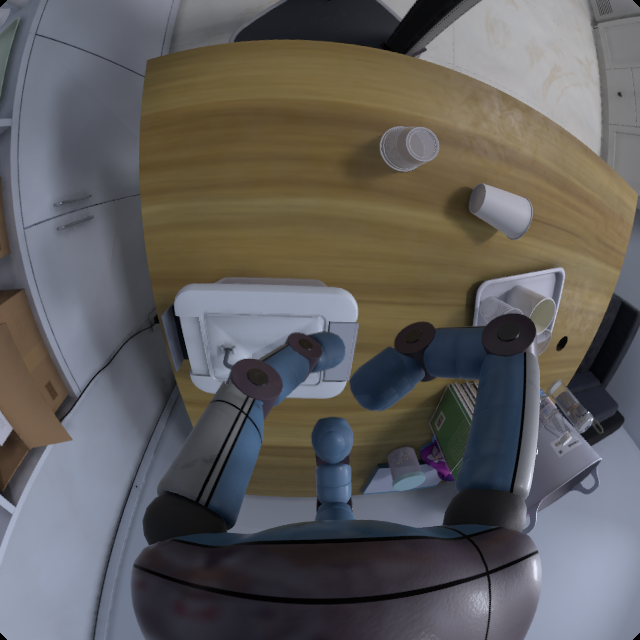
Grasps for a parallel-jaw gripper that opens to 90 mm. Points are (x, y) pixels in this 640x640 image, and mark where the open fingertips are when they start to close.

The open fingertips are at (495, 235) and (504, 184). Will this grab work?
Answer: Yes

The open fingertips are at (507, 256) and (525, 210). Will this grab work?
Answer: No

